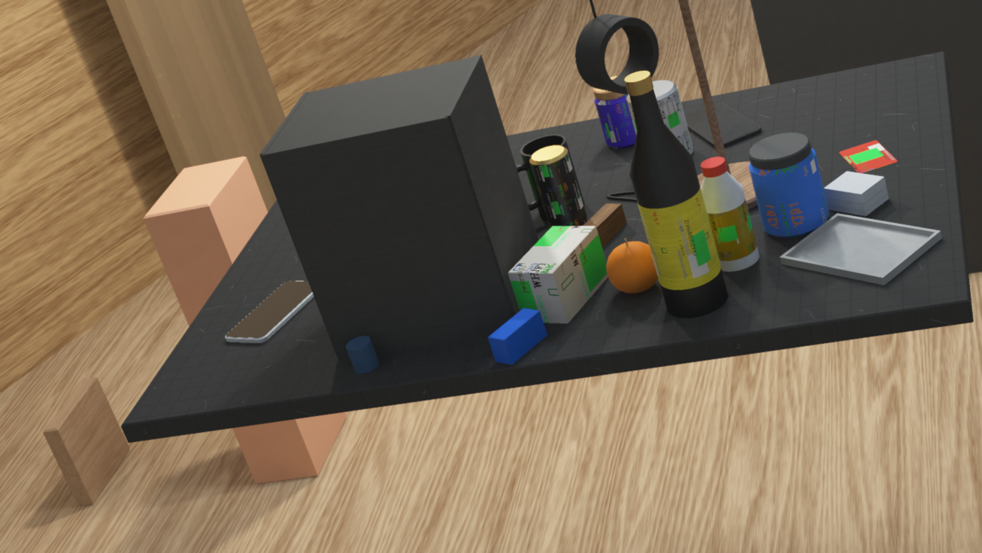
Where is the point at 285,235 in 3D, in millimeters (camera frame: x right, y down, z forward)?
(-321, -64, 2573)

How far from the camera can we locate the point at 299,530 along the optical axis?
3.353 metres

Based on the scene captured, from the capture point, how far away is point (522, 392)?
3.582 metres

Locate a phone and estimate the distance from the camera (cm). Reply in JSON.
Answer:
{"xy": [272, 313], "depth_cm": 231.0}

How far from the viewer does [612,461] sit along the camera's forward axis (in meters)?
3.243

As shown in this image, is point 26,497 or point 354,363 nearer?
point 354,363

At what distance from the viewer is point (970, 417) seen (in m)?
3.031

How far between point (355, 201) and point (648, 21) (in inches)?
143.17

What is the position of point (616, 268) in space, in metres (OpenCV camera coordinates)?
(0.156, -0.010, 2.039)

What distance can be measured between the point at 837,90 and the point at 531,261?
65.8 cm

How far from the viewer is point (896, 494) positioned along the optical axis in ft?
9.492

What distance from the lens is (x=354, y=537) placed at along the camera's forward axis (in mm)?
3269

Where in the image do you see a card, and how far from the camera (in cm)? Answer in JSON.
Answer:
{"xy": [868, 157], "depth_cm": 221.7}

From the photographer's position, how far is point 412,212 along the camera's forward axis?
79.33 inches

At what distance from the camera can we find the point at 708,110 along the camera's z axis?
2.184 meters

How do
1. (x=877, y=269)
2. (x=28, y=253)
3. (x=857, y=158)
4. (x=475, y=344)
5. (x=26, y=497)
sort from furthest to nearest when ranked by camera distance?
(x=28, y=253), (x=26, y=497), (x=857, y=158), (x=475, y=344), (x=877, y=269)

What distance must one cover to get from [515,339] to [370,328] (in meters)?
0.217

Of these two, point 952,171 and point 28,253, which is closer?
point 952,171

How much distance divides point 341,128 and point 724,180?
1.548ft
